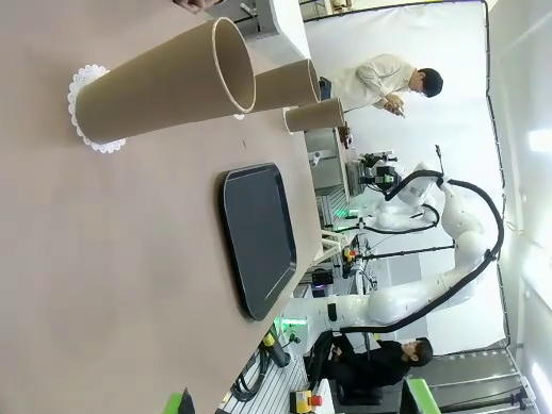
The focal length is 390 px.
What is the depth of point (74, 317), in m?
0.291
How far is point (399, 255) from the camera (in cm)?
281.9
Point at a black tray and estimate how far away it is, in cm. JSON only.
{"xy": [254, 204], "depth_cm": 72.8}
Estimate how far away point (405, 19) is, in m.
2.616
